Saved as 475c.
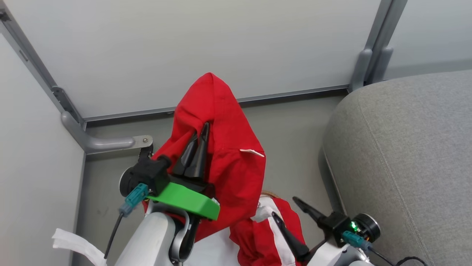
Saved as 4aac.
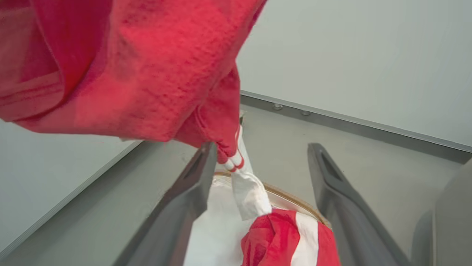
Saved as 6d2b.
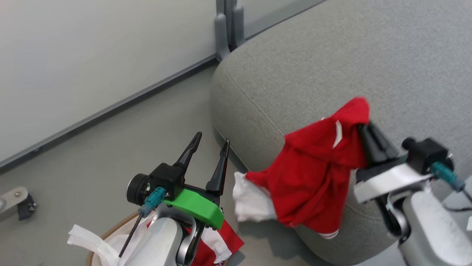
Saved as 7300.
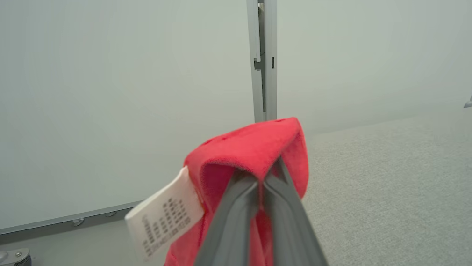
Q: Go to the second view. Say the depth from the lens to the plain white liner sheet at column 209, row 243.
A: Close to 469 mm.
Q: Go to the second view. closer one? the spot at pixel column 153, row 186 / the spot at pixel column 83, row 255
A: The spot at pixel column 83, row 255 is closer.
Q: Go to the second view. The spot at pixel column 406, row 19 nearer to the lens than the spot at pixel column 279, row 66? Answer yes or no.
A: Yes.
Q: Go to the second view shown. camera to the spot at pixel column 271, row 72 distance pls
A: It's about 722 mm away.
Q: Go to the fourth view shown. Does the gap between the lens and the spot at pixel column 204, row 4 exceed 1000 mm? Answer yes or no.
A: No.
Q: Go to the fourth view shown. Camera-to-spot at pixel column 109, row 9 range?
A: 563 mm, roughly.
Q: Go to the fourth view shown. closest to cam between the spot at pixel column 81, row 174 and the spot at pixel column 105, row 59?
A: Pretty sure it's the spot at pixel column 105, row 59.
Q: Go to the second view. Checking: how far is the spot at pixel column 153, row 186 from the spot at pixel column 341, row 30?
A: Roughly 644 mm in a straight line.
